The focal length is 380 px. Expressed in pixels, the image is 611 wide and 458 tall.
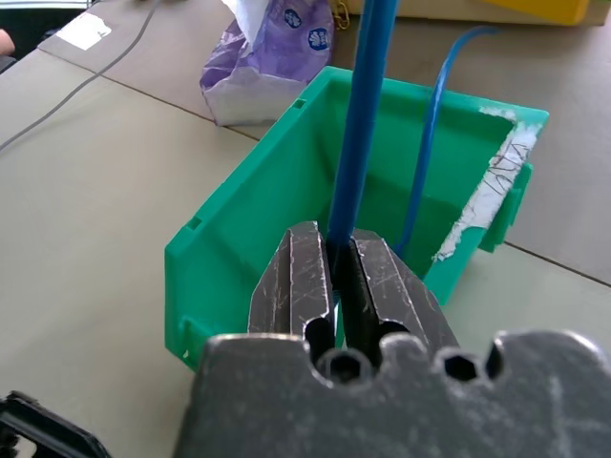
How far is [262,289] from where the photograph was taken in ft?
0.237

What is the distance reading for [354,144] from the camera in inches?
3.08

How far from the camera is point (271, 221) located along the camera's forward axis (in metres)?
0.228

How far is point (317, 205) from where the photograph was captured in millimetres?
263

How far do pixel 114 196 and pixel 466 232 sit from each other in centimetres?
33.8

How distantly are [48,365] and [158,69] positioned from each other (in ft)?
1.206

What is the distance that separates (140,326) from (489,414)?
10.66 inches

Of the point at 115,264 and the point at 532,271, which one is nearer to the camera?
the point at 532,271

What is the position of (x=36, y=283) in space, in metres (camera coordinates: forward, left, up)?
(0.334, 0.236, -0.050)

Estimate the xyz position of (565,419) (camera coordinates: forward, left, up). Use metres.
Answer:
(0.048, -0.034, -0.024)

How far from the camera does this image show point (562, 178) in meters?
0.237

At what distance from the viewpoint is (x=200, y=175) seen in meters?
0.354

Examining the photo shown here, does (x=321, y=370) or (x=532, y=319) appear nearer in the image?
(x=321, y=370)

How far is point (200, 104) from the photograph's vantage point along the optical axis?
1.351 ft

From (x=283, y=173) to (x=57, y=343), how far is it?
225mm

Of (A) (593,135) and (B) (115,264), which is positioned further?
(B) (115,264)

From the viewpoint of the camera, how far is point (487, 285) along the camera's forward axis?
0.697 feet

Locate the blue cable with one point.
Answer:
(362, 114)
